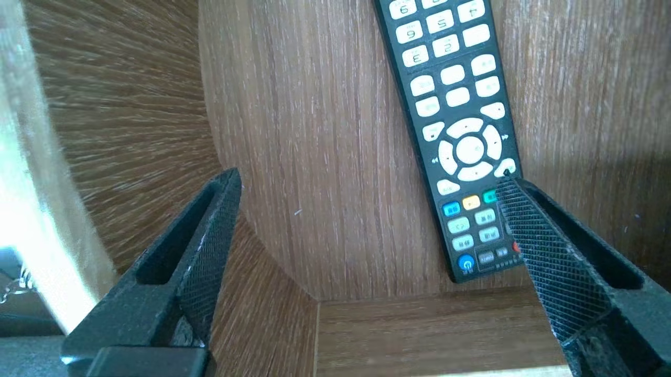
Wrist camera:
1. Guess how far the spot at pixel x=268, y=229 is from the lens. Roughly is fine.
20 cm
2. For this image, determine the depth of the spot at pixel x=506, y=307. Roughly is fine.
19 cm
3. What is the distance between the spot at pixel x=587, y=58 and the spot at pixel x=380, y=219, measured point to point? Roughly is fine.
14 cm
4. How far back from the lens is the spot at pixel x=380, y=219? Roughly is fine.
20 cm
